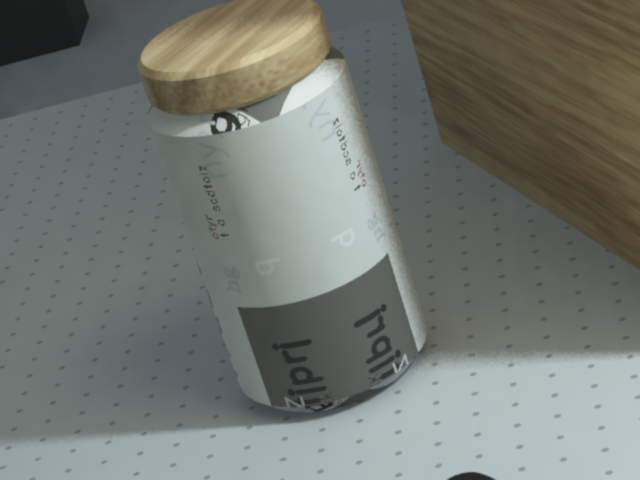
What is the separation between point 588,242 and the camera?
0.778m

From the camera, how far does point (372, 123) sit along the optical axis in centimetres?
93.2

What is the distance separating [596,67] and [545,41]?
0.036m

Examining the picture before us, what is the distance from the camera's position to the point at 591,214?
770 mm

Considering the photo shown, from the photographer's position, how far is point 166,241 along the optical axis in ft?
2.900

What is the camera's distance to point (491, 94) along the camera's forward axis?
814 mm

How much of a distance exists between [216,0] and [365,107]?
9.896 ft

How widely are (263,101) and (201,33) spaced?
0.040 metres

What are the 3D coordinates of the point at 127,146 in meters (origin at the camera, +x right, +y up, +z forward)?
(-0.086, 0.042, 0.990)

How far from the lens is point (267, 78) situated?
0.674 metres

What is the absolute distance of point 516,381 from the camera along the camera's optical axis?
0.707 m

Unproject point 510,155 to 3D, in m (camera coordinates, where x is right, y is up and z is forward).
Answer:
(0.071, 0.031, 0.823)

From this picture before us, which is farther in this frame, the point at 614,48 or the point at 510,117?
the point at 510,117

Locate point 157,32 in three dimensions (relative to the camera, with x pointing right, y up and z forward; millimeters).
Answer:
(-285, 364, 3872)

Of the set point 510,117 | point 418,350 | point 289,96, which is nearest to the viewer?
point 289,96

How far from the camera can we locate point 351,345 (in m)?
0.710

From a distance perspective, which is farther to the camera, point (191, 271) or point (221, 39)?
point (191, 271)

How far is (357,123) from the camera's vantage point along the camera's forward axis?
0.701 metres

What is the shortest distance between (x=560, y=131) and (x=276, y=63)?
0.133m

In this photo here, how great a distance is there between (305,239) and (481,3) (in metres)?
0.139

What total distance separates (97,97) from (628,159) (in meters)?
0.401

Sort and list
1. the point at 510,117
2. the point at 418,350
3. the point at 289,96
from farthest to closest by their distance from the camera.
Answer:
the point at 510,117 > the point at 418,350 > the point at 289,96
